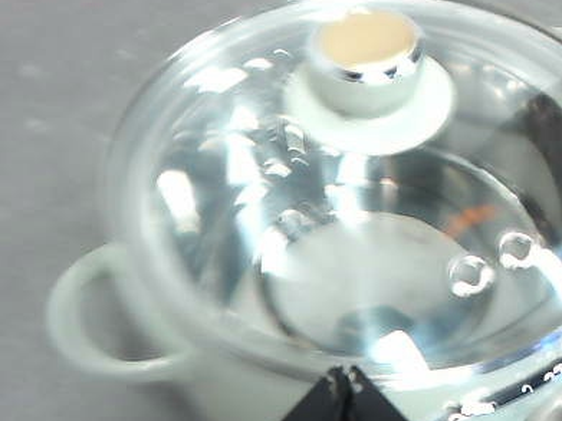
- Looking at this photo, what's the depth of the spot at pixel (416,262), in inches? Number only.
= 14.1
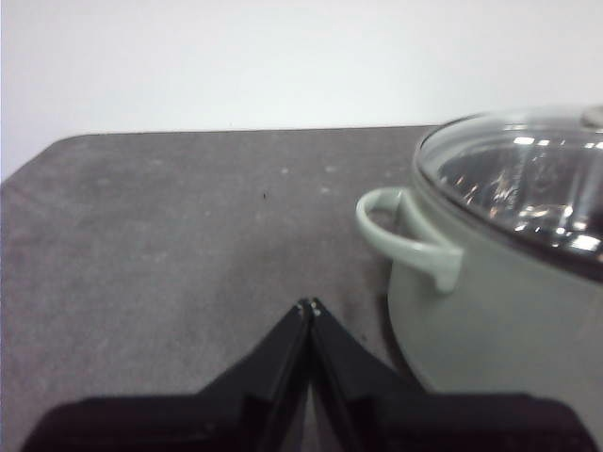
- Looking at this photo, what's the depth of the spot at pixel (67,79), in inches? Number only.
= 27.8
